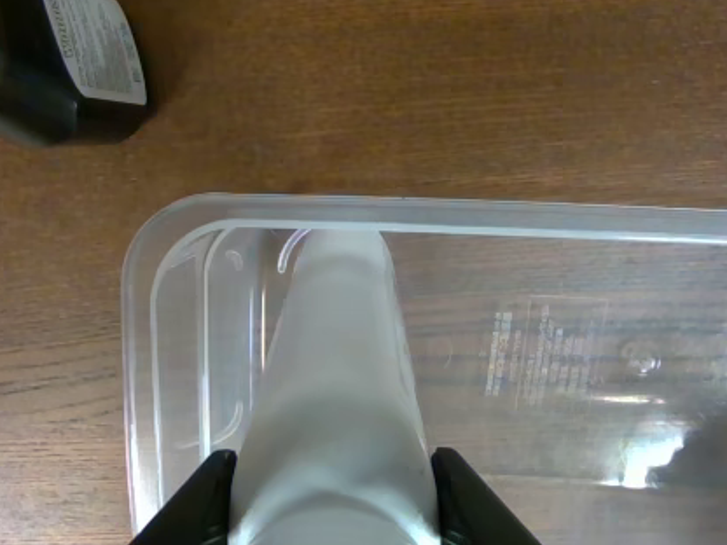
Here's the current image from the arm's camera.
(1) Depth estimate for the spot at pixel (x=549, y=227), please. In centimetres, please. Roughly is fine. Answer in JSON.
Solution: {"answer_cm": 21}
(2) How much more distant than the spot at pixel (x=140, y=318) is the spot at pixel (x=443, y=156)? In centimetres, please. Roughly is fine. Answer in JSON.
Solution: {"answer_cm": 9}
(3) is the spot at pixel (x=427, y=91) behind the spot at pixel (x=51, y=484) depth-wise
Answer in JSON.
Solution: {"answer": false}
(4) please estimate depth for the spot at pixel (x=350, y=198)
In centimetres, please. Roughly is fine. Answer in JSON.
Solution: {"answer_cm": 21}
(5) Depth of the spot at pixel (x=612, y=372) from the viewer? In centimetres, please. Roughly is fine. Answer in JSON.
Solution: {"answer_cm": 22}
